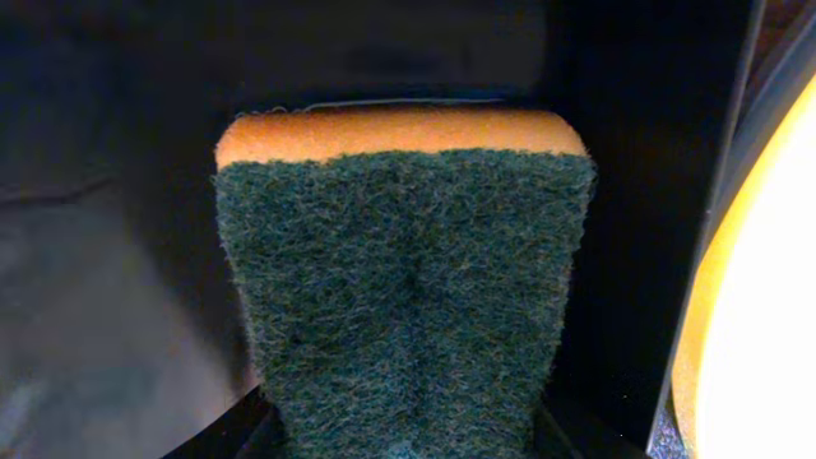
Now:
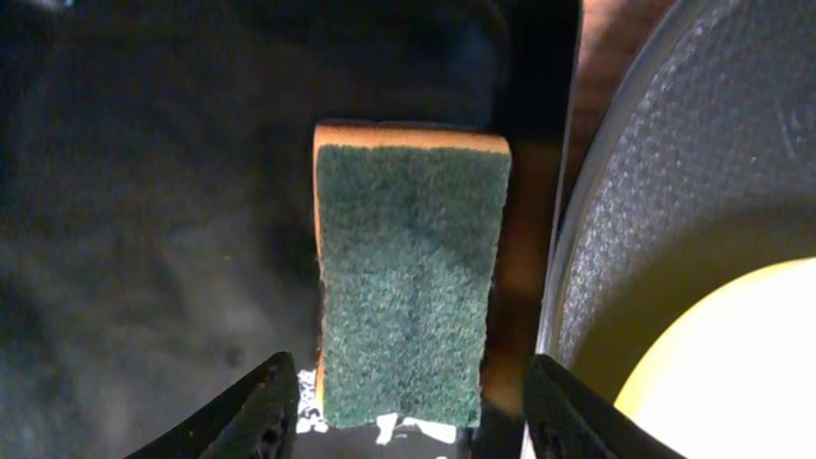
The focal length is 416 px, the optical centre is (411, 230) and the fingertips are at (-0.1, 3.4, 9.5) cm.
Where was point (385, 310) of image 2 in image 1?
[378, 419]
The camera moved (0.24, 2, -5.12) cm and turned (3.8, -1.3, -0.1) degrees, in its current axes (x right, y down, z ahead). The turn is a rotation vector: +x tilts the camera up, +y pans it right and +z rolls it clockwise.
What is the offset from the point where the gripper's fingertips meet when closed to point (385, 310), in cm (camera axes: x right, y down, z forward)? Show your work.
Same point in image 1: (378, 419)
Lens distortion: small
Corrected for the turn = (378, 419) rotated by (-3.8, 1.3, 0.1) degrees = (386, 453)
Shift in y = 453 - 310 = 143 px
Pixels from centre = 453 - 230 = 223 px
Depth = (focal length * move down - pixels from centre * move ahead) / shift = (416 * 2 - 223 * (-5.12)) / 143 = (832 - (-1141.76)) / 143 = 1973.76 / 143 = 13.8 cm
Right of the camera = (x - centre x) * depth / focal length = (385 - 411) * 13.8 / 416 = -0.9 cm
Down from the camera = (y - centre y) * depth / focal length = (310 - 230) * 13.8 / 416 = 2.7 cm
From the fingertips = (right, down, depth) - fingertips = (-0.9, 2.7, 13.8) - (-0.1, 3.4, 9.5) = (-0.8, -0.7, 4.3) cm
Between the fingers? no
